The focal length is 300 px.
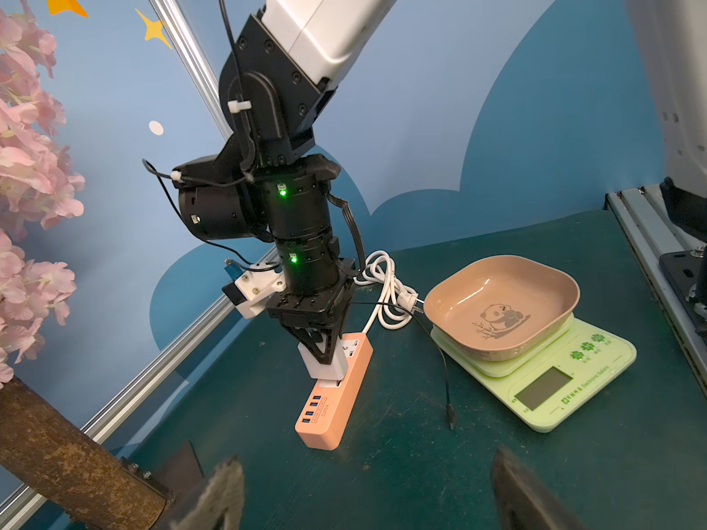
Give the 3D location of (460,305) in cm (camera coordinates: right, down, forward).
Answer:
(13.7, 5.0, 37.1)

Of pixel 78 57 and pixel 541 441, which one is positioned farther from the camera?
pixel 78 57

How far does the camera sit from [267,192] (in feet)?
0.798

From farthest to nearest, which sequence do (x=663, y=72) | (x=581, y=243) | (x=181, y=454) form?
(x=581, y=243) > (x=181, y=454) > (x=663, y=72)

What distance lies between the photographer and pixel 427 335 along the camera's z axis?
0.414m

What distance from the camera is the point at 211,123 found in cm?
68.0

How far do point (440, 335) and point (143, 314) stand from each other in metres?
0.504

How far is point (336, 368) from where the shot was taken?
1.142 feet

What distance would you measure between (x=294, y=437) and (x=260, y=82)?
0.349m

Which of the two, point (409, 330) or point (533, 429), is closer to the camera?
point (533, 429)

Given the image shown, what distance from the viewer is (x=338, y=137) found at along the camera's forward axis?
0.640m

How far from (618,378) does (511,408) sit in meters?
0.109

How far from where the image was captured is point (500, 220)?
0.591 m

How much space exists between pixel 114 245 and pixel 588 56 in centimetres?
77.6

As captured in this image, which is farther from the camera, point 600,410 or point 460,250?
point 460,250

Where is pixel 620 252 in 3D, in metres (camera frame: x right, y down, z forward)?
(0.371, -0.015, 0.398)

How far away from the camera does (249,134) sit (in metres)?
0.220

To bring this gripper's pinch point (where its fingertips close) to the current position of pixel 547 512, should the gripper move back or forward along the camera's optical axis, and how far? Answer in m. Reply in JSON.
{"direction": "back", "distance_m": 0.029}

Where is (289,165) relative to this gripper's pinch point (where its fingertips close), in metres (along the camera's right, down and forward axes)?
(-0.054, -0.129, 0.150)

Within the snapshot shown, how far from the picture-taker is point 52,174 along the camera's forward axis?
0.295 m

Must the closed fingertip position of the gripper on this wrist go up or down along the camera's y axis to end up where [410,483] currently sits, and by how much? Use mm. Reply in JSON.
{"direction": "down", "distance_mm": 136}

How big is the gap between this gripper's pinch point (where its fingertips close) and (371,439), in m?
0.259

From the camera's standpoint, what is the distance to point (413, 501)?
25.2 cm

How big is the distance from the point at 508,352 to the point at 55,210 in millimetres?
450

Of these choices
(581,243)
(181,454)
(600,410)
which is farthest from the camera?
(581,243)

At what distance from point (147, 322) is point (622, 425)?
26.18 inches

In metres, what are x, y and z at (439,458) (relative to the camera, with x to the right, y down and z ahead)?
(0.084, 0.176, 0.273)
